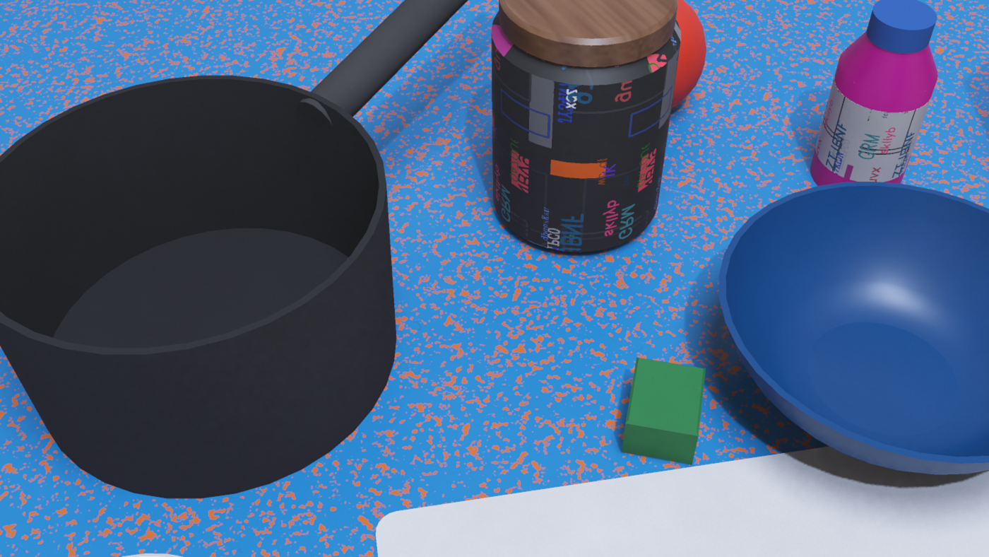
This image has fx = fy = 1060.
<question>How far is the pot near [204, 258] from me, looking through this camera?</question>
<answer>21.1 inches.</answer>
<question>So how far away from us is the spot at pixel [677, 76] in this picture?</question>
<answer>22.9 inches.</answer>
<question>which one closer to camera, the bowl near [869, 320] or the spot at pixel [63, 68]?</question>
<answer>The bowl near [869, 320].</answer>
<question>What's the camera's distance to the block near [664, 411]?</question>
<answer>17.4 inches.</answer>
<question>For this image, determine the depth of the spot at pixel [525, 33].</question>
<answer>18.2 inches.</answer>
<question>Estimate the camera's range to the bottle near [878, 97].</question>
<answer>20.5 inches.</answer>
